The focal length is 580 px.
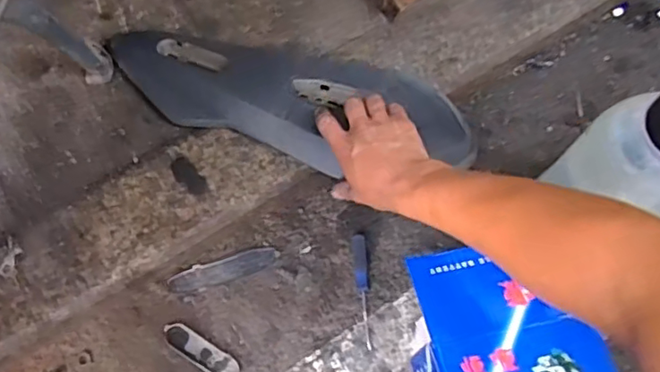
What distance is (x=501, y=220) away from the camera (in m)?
0.428

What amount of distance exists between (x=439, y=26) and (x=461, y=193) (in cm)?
34.3

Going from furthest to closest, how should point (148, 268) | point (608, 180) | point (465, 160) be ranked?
1. point (465, 160)
2. point (148, 268)
3. point (608, 180)

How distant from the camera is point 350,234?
691 millimetres

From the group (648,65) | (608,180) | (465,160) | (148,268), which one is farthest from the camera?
(648,65)

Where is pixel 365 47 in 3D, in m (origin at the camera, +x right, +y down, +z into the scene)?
(0.042, -0.170, 0.726)

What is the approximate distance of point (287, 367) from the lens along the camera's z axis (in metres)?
0.623

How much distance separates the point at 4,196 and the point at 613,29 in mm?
798

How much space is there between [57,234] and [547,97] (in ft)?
2.010

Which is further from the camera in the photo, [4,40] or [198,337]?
[4,40]

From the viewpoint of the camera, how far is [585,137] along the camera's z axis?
1.898 ft

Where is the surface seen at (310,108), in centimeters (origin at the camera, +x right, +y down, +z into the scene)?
(-2.4, -8.9, 66.7)

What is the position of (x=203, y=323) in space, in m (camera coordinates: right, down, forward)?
(-0.142, 0.153, 0.638)

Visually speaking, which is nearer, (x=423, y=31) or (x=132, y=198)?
(x=132, y=198)

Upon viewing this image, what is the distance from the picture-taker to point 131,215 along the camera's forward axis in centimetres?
63.1

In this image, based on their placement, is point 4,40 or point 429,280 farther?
point 4,40

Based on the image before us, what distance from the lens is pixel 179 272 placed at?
25.72 inches

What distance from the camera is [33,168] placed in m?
0.644

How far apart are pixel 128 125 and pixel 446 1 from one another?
426mm

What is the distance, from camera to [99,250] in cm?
61.3

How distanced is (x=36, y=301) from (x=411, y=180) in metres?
0.406

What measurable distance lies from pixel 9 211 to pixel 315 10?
44.0cm

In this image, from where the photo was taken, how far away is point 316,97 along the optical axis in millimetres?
691
